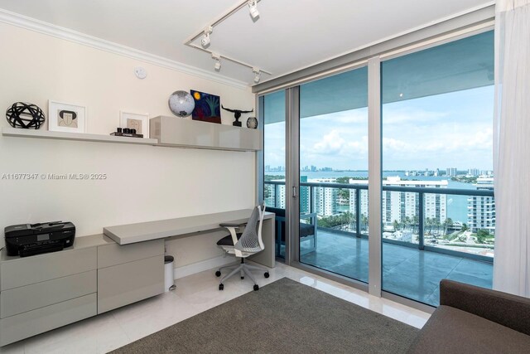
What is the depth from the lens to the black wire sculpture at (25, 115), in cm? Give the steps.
Edge pixels: (5, 114), (45, 118)
True span across the line of sight ~ 34.1 cm
Span in pixels = sqrt((45 - 5)**2 + (118 - 114)**2) = 40 px
Focal length ~ 270 px
Distance = focal length * true span / span in pixels = 270 * 34.1 / 40 = 230.2 cm
